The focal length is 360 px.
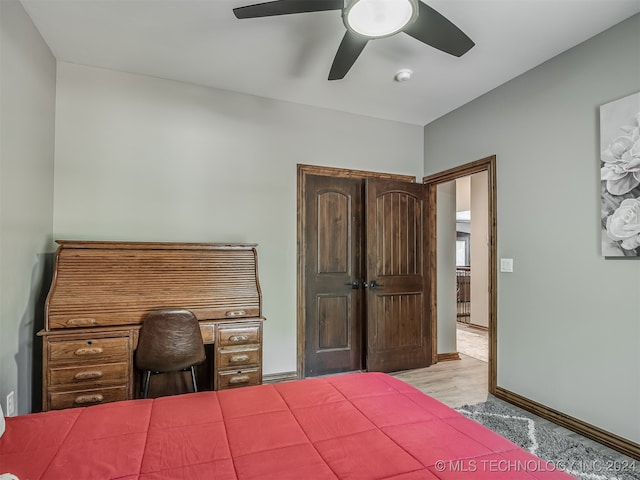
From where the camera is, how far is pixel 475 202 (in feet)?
19.5

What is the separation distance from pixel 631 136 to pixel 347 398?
2.32 meters

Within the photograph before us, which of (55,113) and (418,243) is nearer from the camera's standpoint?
(55,113)

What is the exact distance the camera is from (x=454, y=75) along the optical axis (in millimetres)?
2992

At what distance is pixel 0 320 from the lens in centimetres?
199

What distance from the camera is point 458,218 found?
1020 cm

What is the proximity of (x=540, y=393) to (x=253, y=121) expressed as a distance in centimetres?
334

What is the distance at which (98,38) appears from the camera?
2516mm

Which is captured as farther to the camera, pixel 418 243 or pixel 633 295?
pixel 418 243

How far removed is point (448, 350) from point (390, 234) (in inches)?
63.7

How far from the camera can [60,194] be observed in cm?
279

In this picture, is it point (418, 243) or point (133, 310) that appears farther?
point (418, 243)

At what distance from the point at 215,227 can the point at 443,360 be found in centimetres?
297

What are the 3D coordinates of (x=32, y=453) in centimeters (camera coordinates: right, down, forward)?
(-90, 67, 113)

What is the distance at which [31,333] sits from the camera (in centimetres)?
247

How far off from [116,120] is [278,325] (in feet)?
7.38

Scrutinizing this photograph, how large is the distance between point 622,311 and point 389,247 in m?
1.97

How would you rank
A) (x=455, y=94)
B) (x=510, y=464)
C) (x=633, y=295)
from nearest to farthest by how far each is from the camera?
(x=510, y=464), (x=633, y=295), (x=455, y=94)

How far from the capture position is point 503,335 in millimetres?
3096

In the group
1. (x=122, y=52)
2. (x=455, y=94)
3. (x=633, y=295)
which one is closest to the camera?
(x=633, y=295)

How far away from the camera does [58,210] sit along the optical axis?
2.78 metres

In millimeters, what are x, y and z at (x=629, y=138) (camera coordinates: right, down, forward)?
(1907, -625, 2209)

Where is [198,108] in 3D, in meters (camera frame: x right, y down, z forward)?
(-1.09, -1.18, 3.21)
